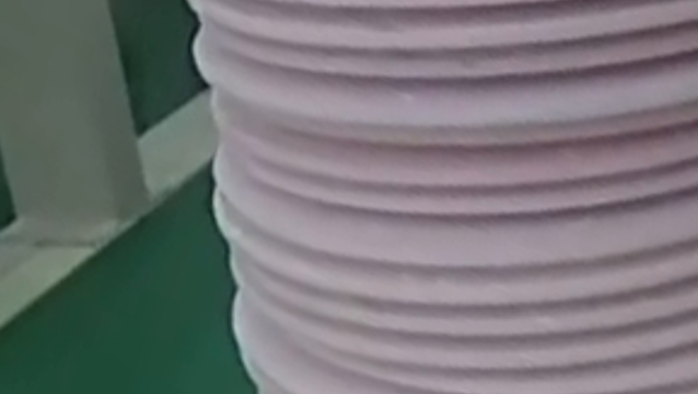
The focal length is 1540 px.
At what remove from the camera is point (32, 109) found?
106.0 centimetres

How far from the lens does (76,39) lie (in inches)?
43.44

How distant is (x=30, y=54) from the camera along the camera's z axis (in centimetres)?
106.8

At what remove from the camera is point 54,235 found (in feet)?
3.337

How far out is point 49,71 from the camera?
1.071 metres
